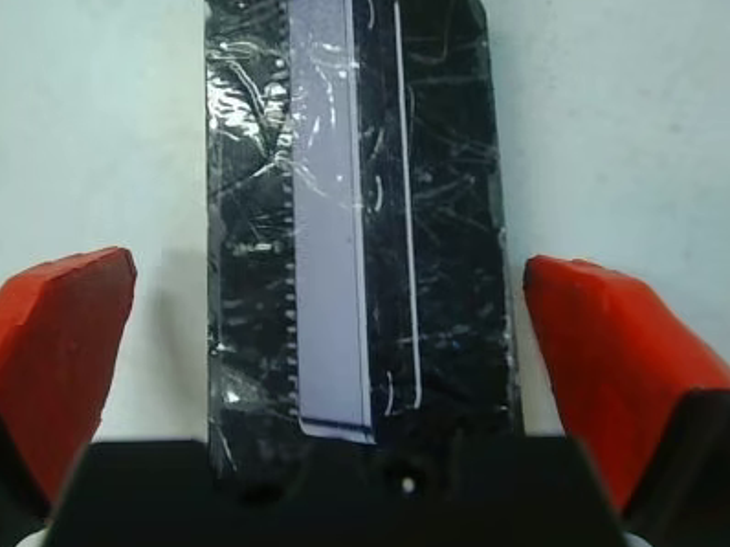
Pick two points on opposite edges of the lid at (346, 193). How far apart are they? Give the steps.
True size ≈ 5.4 cm
Edges: (208, 205), (497, 181)
Size in the image = √((497 − 208)² + (205 − 181)²) = 290 px
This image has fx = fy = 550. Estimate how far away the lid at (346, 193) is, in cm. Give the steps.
Depth = focal length × true size ÷ size in the image = 550 × 5.4 ÷ 290 = 10.2 cm
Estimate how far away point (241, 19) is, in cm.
10.9
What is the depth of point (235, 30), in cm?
10.9
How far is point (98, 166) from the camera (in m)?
0.146
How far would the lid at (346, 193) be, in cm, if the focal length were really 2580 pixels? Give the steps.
Depth = focal length × true size ÷ size in the image = 2580 × 5.4 ÷ 290 = 48.0 cm
